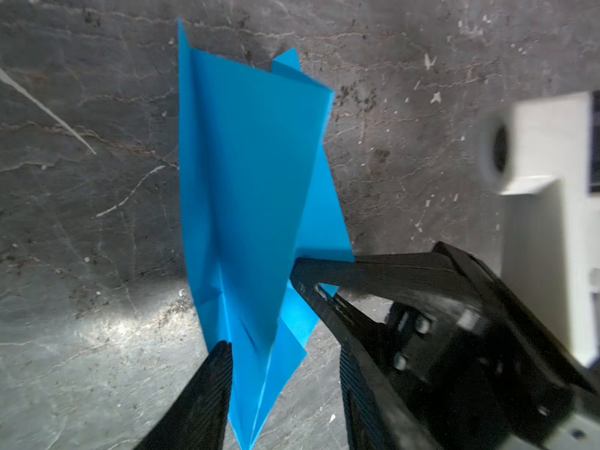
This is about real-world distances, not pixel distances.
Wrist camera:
Prompt: For the log: distance between pixel (313, 252) and pixel (585, 361)?
Response: 10.3 cm

Prompt: What's the camera depth reading for pixel (326, 172)?
Response: 12.3 cm

Prompt: Which sits in front relative to the camera, pixel (404, 261) or pixel (80, 278)?
Response: pixel (80, 278)

Prompt: For this photo, is pixel (313, 252) or pixel (230, 375) closer to the camera?
Response: pixel (230, 375)

Prompt: How far does pixel (21, 233) lie from the point of view of this shot?
Response: 8.9 cm

